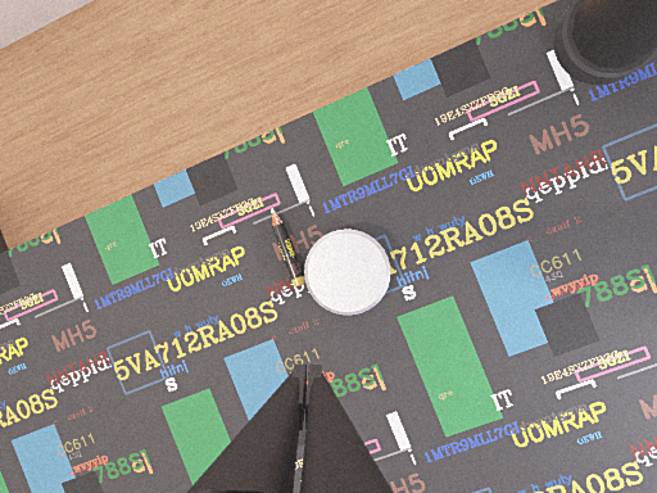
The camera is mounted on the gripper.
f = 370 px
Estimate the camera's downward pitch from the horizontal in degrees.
84 deg
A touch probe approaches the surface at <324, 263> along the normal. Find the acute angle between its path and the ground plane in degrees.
90 deg
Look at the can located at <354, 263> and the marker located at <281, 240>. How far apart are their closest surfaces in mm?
5 mm
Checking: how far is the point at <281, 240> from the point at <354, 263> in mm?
83 mm
